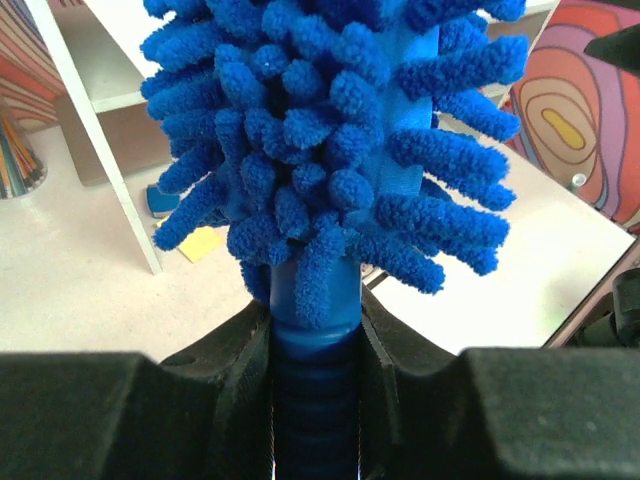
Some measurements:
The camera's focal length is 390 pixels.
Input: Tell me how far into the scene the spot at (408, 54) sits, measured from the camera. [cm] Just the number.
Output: 8.0
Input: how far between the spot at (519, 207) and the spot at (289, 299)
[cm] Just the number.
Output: 62.3
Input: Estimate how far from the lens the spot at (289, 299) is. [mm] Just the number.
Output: 98
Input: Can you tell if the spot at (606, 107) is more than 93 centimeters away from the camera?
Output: No
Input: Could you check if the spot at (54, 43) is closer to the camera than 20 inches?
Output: Yes
